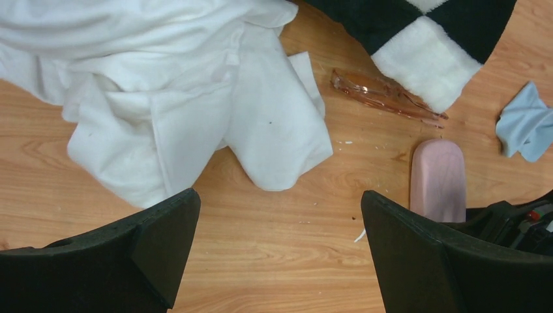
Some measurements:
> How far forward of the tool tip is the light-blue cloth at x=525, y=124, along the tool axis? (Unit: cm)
21.2 cm.
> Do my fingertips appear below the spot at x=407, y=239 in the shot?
No.
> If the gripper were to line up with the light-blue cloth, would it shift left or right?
Right.
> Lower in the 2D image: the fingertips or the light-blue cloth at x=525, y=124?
The fingertips.
